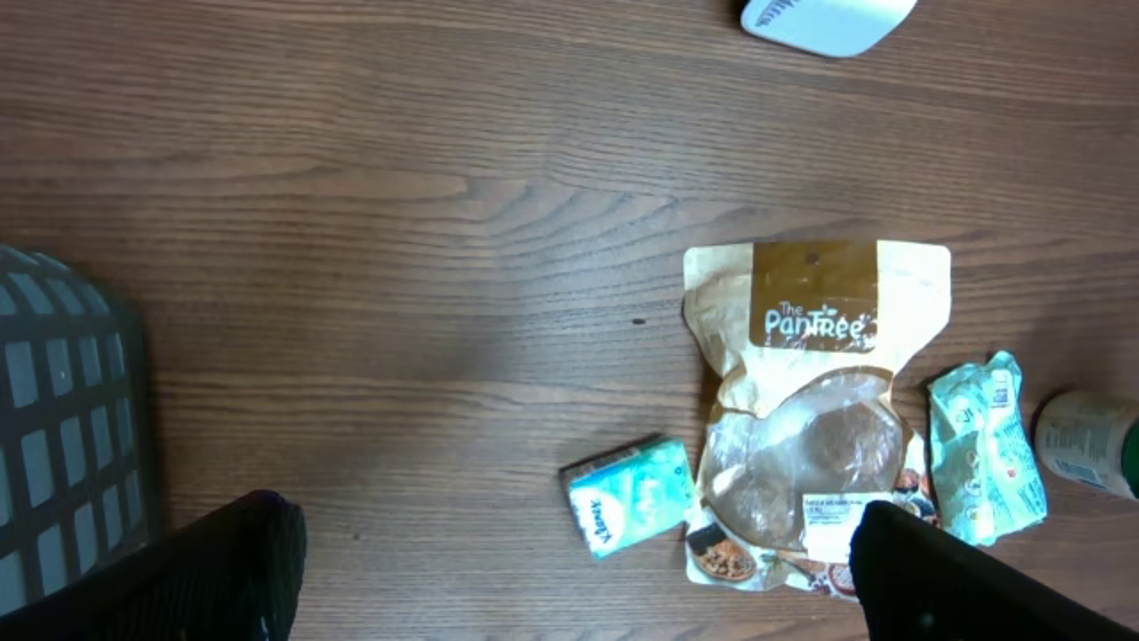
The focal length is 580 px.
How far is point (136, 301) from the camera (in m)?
0.32
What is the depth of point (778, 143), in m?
0.38
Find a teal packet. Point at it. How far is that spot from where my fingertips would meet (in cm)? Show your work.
Where the fingertips would meet: at (568, 527), depth ≈ 9.5 cm
Teal packet: at (630, 490), depth ≈ 34.7 cm
Forward = object depth - fingertip depth = 34.7 - 9.5 = 25.2 cm
Right of the fingertips ≈ 3.5 cm
Down from the fingertips ≈ 6.7 cm
Total distance = √(forward² + right² + down²) = √(25.2² + 3.5² + 6.7²) = 26.3 cm
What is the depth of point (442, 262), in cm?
34.8
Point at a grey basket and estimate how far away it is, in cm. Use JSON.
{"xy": [80, 517], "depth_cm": 23.3}
